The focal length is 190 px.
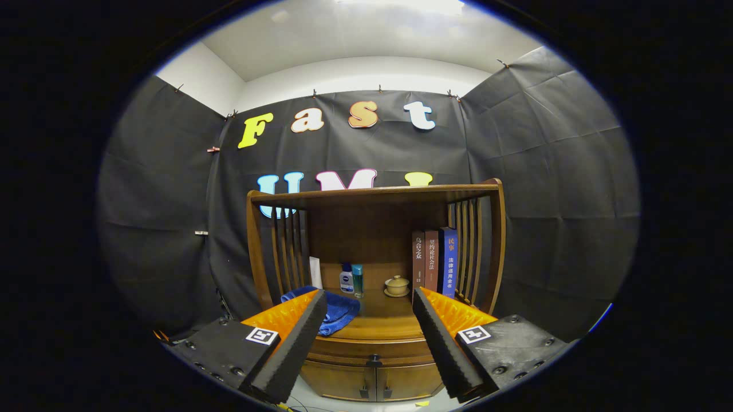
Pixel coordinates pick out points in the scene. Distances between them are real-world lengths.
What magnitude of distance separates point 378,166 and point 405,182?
0.19 metres

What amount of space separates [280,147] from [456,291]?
1318 mm

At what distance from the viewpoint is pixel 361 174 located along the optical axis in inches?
41.94

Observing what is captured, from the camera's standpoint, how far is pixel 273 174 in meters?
1.07

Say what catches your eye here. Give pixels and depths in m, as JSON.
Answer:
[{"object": "blue towel", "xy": [337, 312], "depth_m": 0.402}, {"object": "cabinet", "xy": [375, 274], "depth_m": 0.673}, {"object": "small lidded tea bowl", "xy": [396, 285], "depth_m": 0.564}, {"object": "white card", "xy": [315, 272], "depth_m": 0.607}, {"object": "drawer", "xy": [372, 350], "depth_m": 0.307}]

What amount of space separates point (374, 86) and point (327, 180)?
3.526 ft

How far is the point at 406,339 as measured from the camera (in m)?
0.32

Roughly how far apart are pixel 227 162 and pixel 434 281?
1527 mm

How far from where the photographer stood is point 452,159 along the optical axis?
3.580 feet

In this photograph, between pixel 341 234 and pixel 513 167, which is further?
pixel 513 167

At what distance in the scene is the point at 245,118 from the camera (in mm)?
1106

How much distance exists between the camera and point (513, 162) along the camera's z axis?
2.567 ft

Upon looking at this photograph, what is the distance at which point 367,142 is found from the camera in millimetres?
1097

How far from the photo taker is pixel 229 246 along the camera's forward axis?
1005 mm

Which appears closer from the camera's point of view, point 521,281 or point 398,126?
point 521,281

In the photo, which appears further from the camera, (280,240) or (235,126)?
(235,126)

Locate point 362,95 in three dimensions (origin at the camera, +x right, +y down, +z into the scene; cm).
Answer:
(-6.0, -103.9, 116.8)

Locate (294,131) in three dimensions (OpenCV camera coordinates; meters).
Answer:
(-0.529, -0.650, 1.106)
